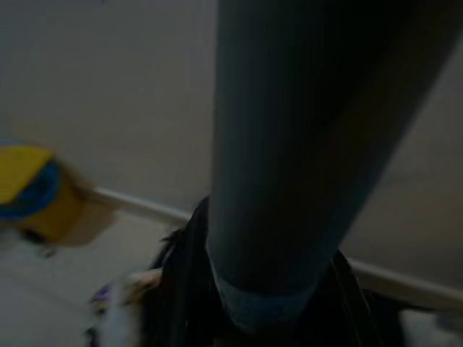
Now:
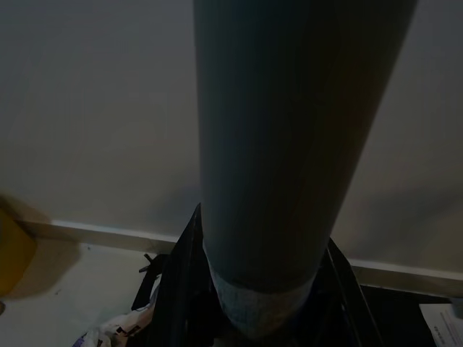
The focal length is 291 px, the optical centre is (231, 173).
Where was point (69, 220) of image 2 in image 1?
[110, 189]
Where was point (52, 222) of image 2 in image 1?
[96, 189]
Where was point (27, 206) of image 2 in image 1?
[79, 174]
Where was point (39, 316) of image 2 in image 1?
[79, 263]
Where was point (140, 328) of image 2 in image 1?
[150, 287]
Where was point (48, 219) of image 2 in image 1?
[93, 186]
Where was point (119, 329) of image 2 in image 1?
[136, 283]
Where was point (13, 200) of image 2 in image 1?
[69, 168]
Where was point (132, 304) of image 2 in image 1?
[149, 265]
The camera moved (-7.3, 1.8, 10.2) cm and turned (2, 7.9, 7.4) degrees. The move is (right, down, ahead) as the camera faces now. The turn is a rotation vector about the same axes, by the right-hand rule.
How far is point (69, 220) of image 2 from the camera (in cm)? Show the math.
In image 1: (110, 189)
Lens distortion: small
With the camera's turn undone = (110, 189) rotated by (-2, -7.9, -7.4) degrees = (63, 220)
Shift in x = 63 - 69 = -6 px, too small to triangulate
Estimated depth: about 79.5 cm
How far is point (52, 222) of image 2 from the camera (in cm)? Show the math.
In image 1: (96, 189)
Lens distortion: small
With the camera's turn undone = (96, 189) rotated by (-2, -7.9, -7.4) degrees = (47, 222)
Shift in x = 47 - 52 = -5 px, too small to triangulate
Estimated depth: about 82.3 cm
